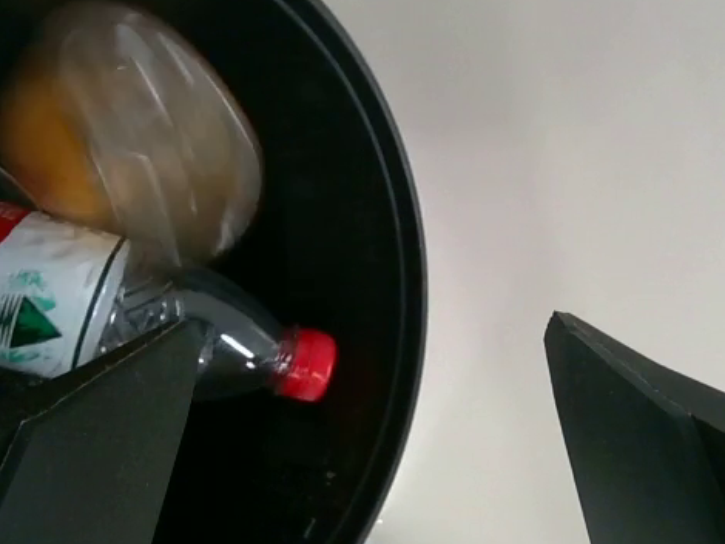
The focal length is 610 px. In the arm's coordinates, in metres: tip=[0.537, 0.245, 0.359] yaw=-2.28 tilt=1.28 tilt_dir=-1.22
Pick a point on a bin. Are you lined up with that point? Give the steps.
Bin: pixel (281, 483)
Where the gripper would land if lowered vertically: (89, 331)
Offset right in the picture ≈ 0.075 m
Offset up in the picture ≈ -0.065 m
Picture right, in the arm's axes = (cos(yaw), sin(yaw)) = (cos(-2.28), sin(-2.28)) = (-0.651, -0.759)
Picture up, in the arm's axes = (-sin(yaw), cos(yaw)) = (0.759, -0.651)
Move = offset right · picture right + offset up · picture up = 0.075 · (-0.651, -0.759) + (-0.065) · (0.759, -0.651) = (-0.098, -0.015) m
New position = tip + move = (0.537, 0.245) + (-0.098, -0.015) = (0.439, 0.230) m
Distance to move = √((-0.098)² + (-0.015)²) = 0.099 m
Lined up (within 0.02 m)? 0.099 ≥ 0.02, so no
